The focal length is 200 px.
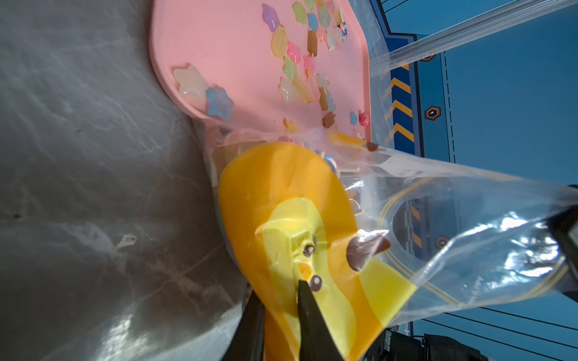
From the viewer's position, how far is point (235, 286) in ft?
0.480

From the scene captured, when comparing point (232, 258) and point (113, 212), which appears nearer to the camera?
point (113, 212)

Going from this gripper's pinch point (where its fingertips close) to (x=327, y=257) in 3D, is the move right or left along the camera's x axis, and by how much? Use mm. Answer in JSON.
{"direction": "right", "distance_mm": 21}

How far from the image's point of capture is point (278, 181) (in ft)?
0.317

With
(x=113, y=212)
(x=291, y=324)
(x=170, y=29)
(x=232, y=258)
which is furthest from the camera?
(x=232, y=258)

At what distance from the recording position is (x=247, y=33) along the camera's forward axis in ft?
0.540

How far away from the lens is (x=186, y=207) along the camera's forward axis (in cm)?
12.2

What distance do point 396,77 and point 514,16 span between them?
0.294 m

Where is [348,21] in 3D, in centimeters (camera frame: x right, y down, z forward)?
(11.6, -25.8, 35.8)

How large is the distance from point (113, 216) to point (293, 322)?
9.2cm

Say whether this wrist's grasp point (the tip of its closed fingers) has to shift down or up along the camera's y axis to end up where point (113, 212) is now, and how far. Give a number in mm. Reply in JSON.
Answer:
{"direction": "up", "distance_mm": 35}

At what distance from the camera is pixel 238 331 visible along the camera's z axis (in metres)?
0.064

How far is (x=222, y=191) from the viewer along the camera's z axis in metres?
0.098

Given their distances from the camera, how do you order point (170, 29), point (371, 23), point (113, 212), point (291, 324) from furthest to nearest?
point (371, 23) > point (170, 29) > point (113, 212) > point (291, 324)

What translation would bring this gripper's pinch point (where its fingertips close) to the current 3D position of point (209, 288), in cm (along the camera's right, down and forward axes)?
(-4.7, 1.6, 3.5)

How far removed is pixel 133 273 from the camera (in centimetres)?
9.9

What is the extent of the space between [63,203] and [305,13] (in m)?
0.275

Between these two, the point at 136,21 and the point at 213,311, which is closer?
the point at 136,21

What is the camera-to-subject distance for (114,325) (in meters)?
0.093

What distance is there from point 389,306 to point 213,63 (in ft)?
0.551

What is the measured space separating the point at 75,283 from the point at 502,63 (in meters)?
0.927

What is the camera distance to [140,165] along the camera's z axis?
4.09 inches

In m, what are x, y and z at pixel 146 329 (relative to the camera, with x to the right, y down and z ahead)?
(-0.069, 0.072, 0.102)

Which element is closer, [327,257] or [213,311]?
[327,257]

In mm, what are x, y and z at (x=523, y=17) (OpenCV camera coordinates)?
(647, -402, 544)

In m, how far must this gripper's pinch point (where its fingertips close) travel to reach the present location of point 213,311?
0.066

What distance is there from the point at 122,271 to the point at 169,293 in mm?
27
